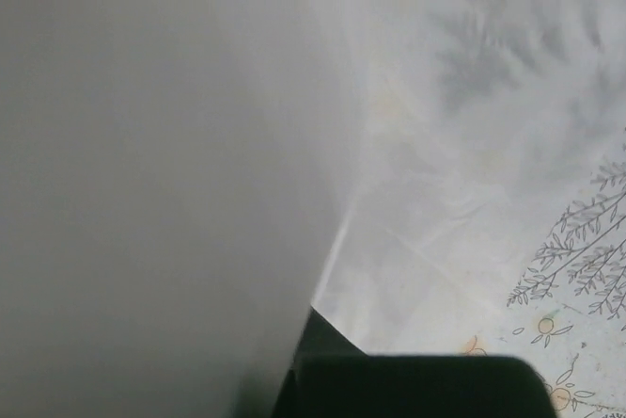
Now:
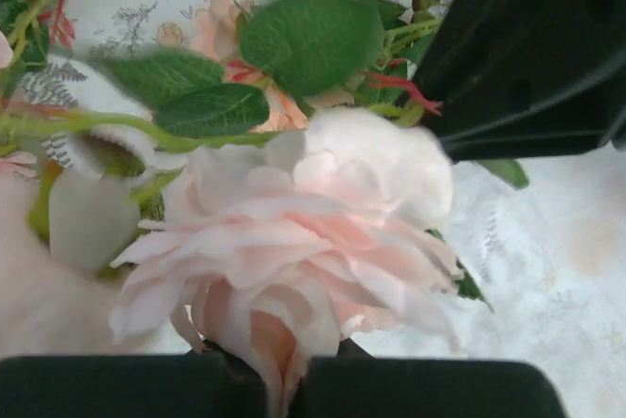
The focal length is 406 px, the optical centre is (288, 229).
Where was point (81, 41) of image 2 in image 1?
out of view
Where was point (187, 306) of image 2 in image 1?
out of view
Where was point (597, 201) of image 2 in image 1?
out of view
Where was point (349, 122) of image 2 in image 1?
out of view
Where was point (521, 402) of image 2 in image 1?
on the gripper
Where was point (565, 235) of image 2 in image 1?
out of view
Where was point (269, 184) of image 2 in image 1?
out of view
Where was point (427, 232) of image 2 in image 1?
out of view
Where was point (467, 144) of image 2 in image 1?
out of view
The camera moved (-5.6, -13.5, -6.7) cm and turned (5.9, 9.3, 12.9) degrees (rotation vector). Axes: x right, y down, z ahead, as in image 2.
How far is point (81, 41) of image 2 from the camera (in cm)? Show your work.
In image 1: out of view, so can't triangulate
Depth by eye ~ 24.9 cm
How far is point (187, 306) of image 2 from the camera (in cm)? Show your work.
In image 1: out of view, so can't triangulate
Depth by eye ~ 9.2 cm
